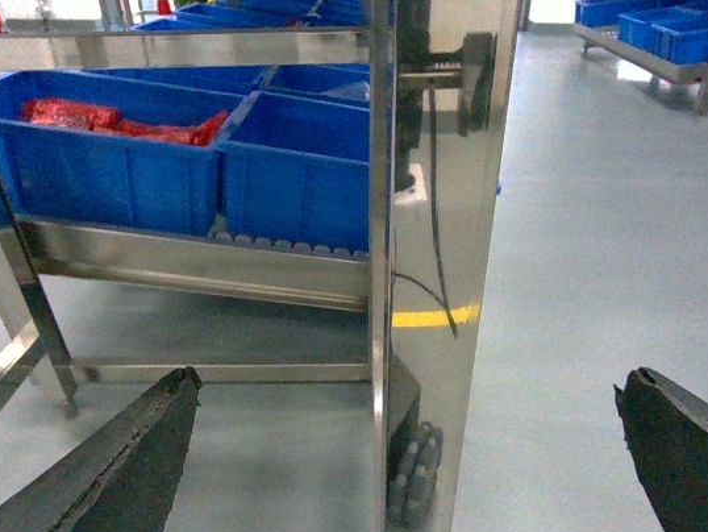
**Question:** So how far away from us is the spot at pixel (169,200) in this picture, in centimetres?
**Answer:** 90.7

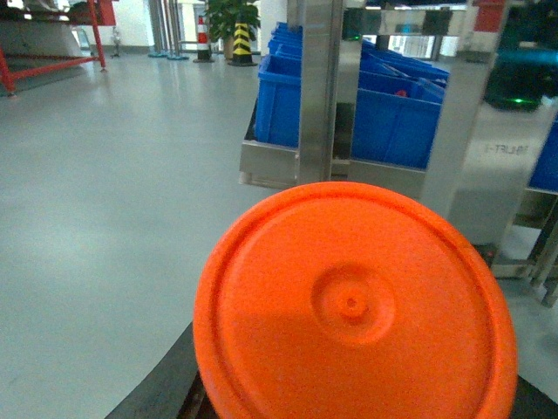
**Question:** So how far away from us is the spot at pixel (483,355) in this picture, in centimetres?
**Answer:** 6.3

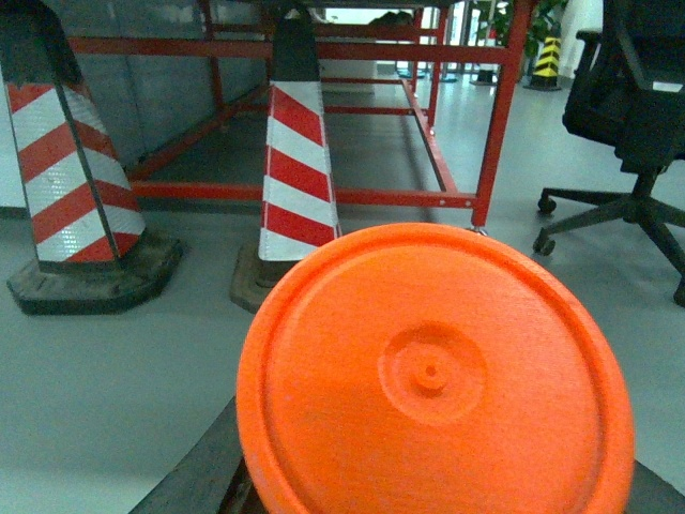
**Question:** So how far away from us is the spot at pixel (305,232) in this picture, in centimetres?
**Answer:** 104.1

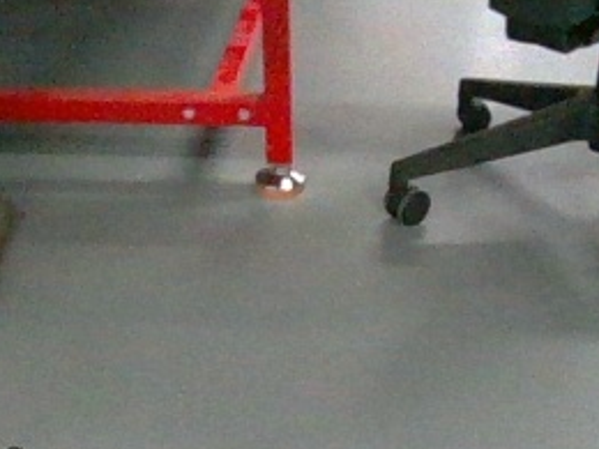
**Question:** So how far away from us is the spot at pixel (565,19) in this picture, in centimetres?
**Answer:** 103.7

